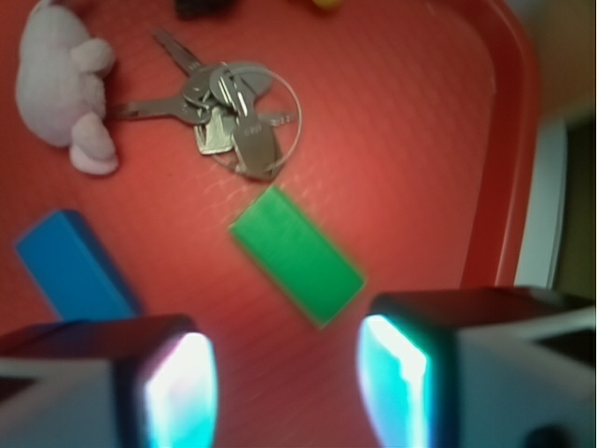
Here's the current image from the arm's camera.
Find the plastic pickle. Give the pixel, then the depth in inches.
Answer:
I can't spot any plastic pickle.
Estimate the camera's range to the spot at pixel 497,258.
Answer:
Its depth is about 6 inches.
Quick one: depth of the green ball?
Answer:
This photo doesn't show any green ball.
